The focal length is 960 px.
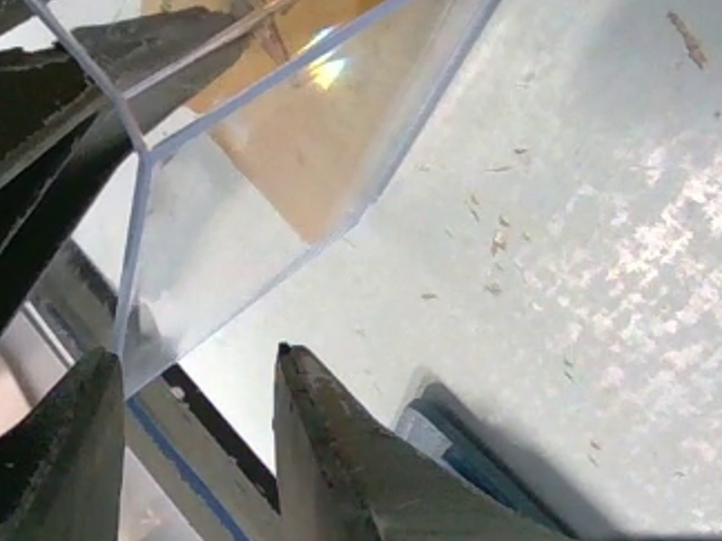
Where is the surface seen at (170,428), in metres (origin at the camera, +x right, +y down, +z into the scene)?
(-0.078, 0.064, 0.384)

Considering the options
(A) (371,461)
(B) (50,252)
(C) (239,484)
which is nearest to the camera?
(A) (371,461)

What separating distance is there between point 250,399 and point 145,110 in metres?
0.184

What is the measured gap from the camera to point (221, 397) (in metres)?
0.322

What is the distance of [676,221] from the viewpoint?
135mm

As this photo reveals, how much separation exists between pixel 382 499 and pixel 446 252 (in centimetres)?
9.6

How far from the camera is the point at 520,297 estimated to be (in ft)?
0.557

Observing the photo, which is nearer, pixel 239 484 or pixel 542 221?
pixel 542 221

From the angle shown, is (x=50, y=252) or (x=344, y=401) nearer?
(x=344, y=401)

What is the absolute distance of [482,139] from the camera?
154 mm

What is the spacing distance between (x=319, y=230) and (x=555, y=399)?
2.07 inches

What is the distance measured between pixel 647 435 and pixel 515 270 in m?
0.034

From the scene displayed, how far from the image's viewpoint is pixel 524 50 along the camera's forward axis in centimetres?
13.7

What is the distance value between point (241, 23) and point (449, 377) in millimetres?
90

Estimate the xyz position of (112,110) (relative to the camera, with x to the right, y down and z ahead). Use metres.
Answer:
(-0.035, -0.023, 0.131)

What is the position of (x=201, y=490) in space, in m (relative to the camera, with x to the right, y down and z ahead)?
(-0.068, 0.093, 0.400)

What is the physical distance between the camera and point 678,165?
0.425ft

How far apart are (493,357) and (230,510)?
0.227 m

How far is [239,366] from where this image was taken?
0.961ft

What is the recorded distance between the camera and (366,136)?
15.3cm

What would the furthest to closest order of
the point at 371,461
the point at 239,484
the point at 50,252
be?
the point at 239,484
the point at 50,252
the point at 371,461

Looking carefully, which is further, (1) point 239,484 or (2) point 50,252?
(1) point 239,484

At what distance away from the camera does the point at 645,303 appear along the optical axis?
0.488ft
